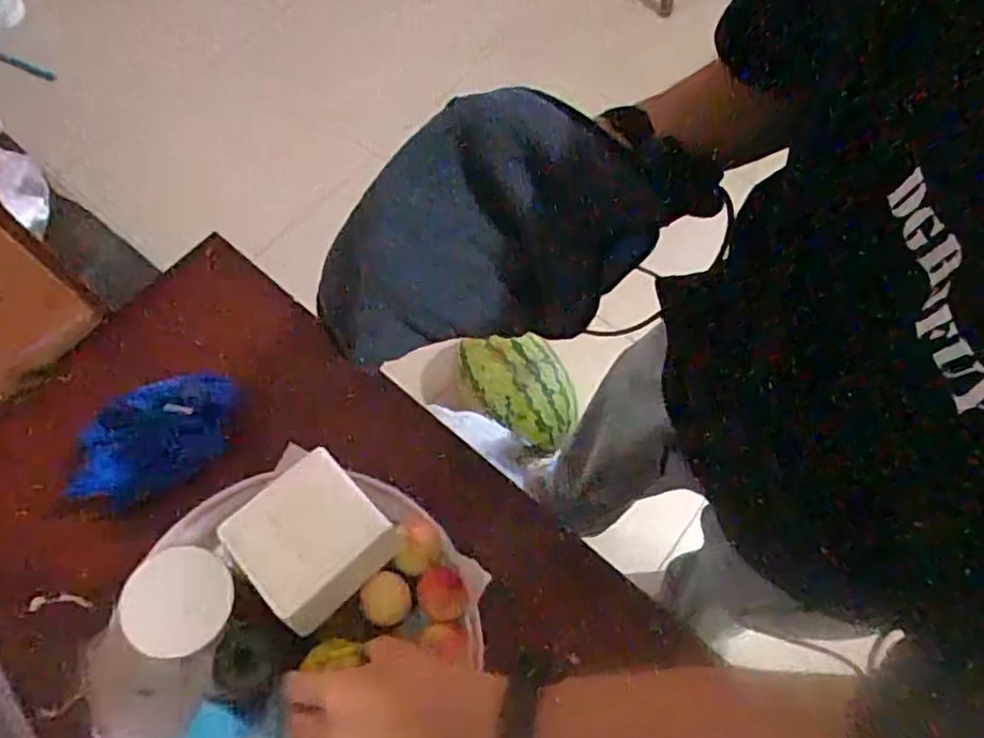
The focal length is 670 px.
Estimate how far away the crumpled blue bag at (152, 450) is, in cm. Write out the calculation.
Edges: (67, 481), (241, 400)
Actual size ≈ 19.6 cm
Size in pixels = sqrt((241 - 67)^2 + (481 - 400)^2) = 192 px
Distance = focal length * actual size / size in pixels = 670 * 19.6 / 192 = 68.4 cm
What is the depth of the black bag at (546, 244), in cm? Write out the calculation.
Edges: (353, 361), (610, 132)
Actual size ≈ 21.9 cm
Size in pixels = sqrt((610 - 353)^2 + (361 - 132)^2) = 344 px
Distance = focal length * actual size / size in pixels = 670 * 21.9 / 344 = 42.7 cm
